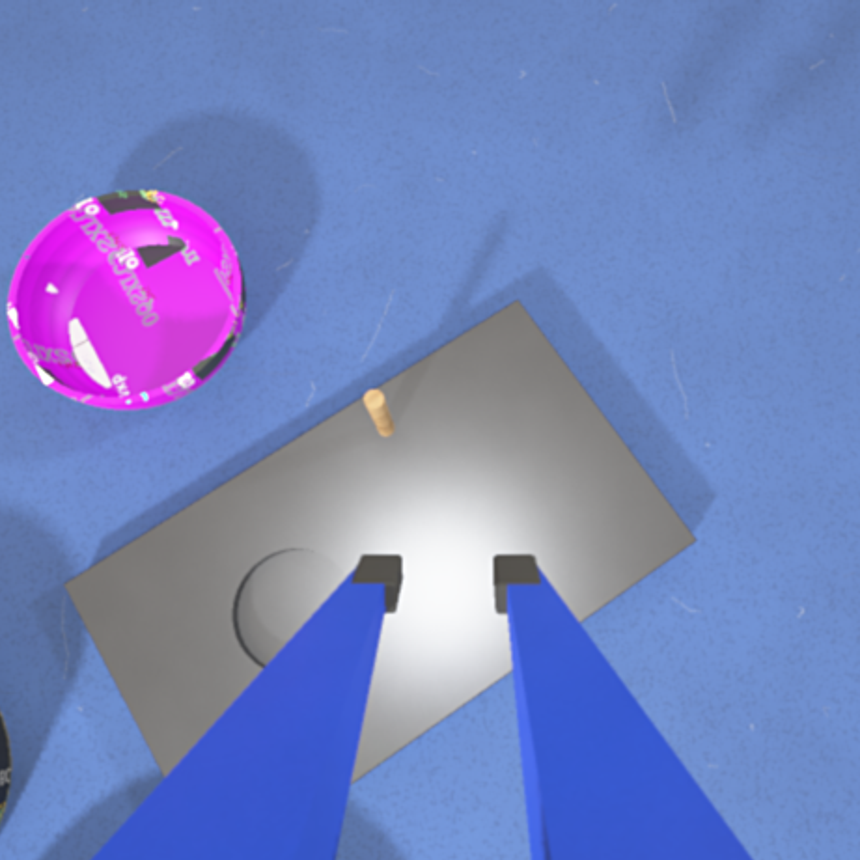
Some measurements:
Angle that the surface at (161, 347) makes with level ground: 0°
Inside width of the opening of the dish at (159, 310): 3 inches
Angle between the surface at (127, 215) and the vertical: 14°
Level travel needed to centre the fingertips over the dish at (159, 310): 6 inches
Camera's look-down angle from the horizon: 76°
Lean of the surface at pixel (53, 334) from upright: 29°
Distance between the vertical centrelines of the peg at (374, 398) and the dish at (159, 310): 4 inches
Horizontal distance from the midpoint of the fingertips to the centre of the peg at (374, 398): 2 inches
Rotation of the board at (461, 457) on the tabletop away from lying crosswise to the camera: 33°
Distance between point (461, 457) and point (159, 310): 5 inches
